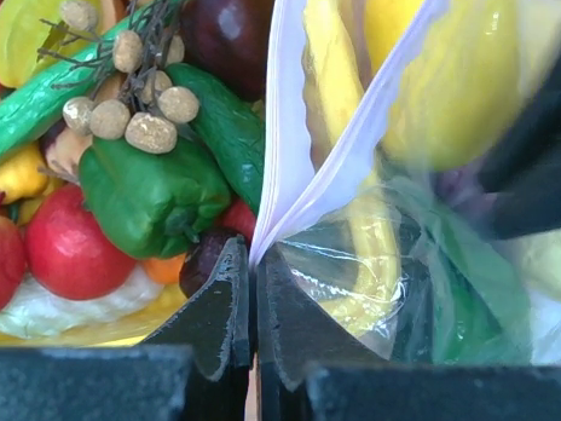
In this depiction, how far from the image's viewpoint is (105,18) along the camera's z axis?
1.162ft

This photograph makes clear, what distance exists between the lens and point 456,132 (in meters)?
0.188

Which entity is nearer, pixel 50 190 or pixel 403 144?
pixel 403 144

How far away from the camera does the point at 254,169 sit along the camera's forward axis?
29.5cm

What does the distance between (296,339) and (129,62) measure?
24.2 centimetres

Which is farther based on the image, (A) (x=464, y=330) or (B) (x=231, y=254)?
(A) (x=464, y=330)

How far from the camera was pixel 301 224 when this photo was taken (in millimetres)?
134

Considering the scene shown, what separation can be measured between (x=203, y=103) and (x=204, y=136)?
0.020 m

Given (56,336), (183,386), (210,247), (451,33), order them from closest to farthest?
(183,386) < (451,33) < (210,247) < (56,336)

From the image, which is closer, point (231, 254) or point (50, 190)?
point (231, 254)

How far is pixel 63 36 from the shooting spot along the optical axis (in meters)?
0.319

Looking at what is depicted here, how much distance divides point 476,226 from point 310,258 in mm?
64

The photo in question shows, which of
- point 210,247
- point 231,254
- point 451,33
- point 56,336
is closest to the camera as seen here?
point 231,254

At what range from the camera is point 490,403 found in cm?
3.4

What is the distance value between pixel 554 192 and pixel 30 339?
34.1 centimetres

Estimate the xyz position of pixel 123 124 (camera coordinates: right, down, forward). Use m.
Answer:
(-0.087, -0.048, 0.286)

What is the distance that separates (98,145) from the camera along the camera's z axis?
0.305m

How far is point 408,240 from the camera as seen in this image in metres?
0.183

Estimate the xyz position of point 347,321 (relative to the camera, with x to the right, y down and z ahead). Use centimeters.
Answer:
(2.1, 3.5, 16.7)

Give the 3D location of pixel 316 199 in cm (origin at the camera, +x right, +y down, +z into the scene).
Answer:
(0.9, -0.3, 13.2)

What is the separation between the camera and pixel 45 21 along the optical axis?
304 mm

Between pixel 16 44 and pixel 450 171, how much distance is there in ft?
0.907

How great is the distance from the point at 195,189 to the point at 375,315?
159 mm
